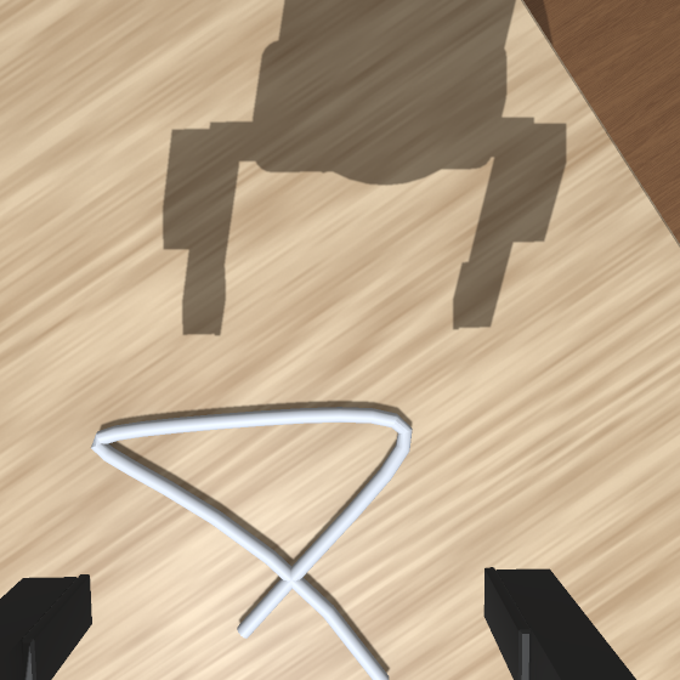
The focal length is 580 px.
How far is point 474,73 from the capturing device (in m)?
0.228

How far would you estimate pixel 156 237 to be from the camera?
227mm

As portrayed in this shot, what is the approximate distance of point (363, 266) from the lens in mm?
229

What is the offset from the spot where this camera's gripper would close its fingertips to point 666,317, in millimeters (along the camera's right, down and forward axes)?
(142, -65, 105)

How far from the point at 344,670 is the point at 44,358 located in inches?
6.79

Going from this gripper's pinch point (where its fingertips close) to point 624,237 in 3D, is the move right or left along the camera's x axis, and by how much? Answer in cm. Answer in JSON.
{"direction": "right", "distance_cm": 12.5}

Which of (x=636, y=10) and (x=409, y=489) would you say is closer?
(x=409, y=489)

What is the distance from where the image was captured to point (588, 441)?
0.235 metres

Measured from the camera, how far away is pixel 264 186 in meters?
0.227

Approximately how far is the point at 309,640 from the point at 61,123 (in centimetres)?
22.5

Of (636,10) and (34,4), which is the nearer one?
(34,4)

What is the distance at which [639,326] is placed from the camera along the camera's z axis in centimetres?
23.4

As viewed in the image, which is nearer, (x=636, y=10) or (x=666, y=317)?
(x=666, y=317)

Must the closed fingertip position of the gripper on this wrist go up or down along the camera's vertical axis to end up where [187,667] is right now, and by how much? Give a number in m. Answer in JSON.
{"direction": "down", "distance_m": 0.075}

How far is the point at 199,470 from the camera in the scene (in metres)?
0.231

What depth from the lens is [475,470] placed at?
9.22 inches

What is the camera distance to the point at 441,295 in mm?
231

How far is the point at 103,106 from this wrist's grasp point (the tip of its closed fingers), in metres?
0.192

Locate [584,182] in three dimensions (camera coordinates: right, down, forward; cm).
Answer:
(9.7, -6.2, 23.1)

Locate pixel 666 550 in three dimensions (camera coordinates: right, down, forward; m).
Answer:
(0.133, 0.086, 0.238)

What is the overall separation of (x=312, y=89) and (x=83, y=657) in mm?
242

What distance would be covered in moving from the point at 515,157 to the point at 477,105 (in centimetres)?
2.5

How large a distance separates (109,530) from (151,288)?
0.318ft

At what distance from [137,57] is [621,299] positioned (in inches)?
8.32

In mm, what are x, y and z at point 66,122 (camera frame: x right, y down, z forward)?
(-105, -84, 224)
